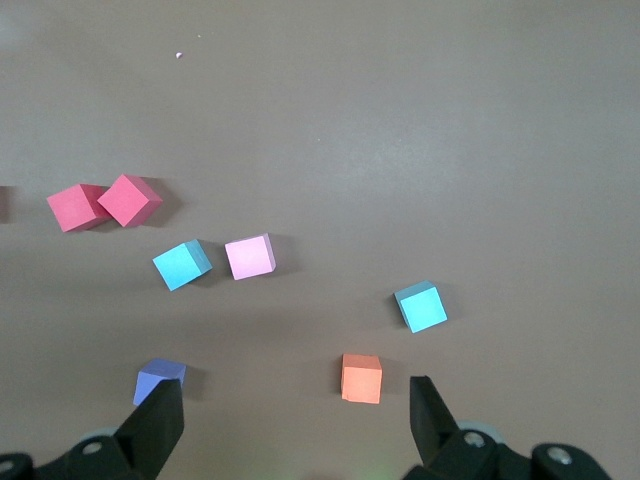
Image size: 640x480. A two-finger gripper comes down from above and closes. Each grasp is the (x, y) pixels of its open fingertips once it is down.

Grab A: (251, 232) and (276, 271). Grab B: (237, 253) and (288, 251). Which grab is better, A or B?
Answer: A

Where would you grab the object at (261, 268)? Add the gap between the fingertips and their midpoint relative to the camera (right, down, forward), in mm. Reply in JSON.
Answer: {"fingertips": [[243, 233], [263, 276]], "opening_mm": 78, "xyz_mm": [-114, 23, 643]}

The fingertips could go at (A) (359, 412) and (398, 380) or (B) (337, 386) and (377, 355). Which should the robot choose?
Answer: B

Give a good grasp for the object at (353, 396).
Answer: [[335, 376], [384, 377]]

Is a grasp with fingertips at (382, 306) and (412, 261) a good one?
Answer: No

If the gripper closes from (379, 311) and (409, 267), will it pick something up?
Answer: No

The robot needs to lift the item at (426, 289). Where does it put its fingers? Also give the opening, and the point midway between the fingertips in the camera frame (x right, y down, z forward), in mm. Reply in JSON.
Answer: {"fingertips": [[396, 314], [441, 296]], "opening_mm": 82, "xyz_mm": [162, 106, 647]}

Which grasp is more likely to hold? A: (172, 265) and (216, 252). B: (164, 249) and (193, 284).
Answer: B

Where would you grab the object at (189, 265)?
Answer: [[173, 245], [196, 282]]

